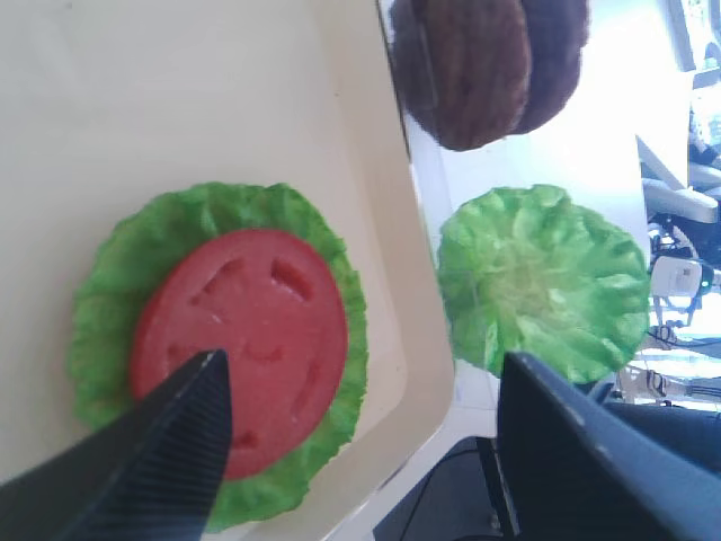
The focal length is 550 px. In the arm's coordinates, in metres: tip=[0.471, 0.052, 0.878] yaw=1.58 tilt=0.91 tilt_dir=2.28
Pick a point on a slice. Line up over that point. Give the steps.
Slice: at (254, 293)
Spot straight below the gripper: (158, 360)
Offset right in the image ~ 0.017 m
Offset up in the image ~ 0.022 m
Image right, in the arm's axes = (cos(yaw), sin(yaw)) = (cos(1.58), sin(1.58)) = (-0.009, 1.000)
Image up, in the arm's axes = (-sin(yaw), cos(yaw)) = (-1.000, -0.009)
Move = offset right * image right + offset up * image up = 0.017 * (-0.009, 1.000) + 0.022 * (-1.000, -0.009) = (-0.022, 0.017) m
Target = tip + move = (0.471, 0.052) + (-0.022, 0.017) = (0.449, 0.069) m
Distance to move = sqrt((-0.022)**2 + 0.017**2) = 0.028 m
Lined up before moving (within 0.02 m)? 0.028 >= 0.02, so no
